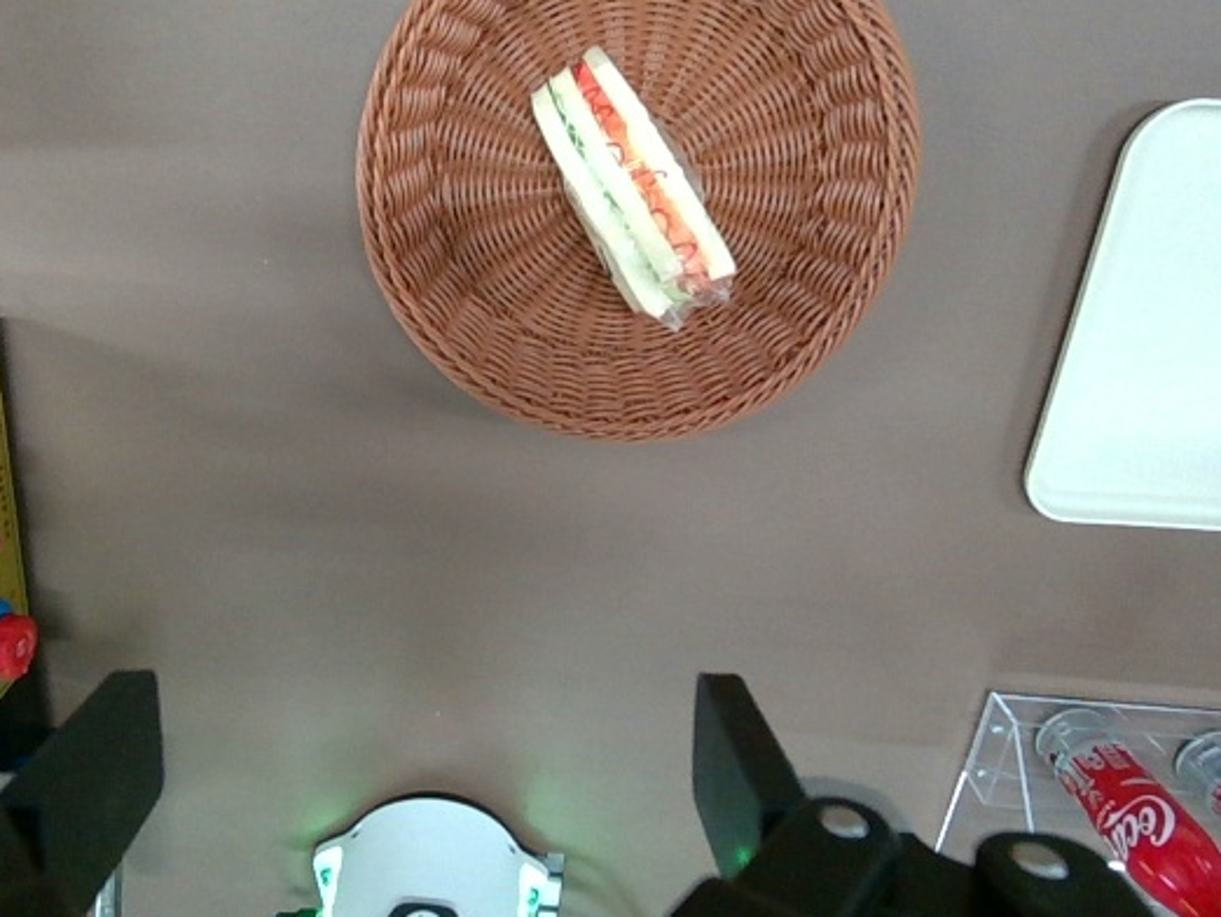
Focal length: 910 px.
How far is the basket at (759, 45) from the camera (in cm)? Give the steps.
Physical size ~ 28.8 cm
Edge pixels: (359, 156), (918, 156)
Size in pixels = 918 - 359 = 559 px
Depth = focal length * physical size / size in pixels = 910 * 28.8 / 559 = 46.9 cm
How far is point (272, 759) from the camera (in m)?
0.701
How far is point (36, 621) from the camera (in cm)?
65.8
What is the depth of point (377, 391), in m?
0.583
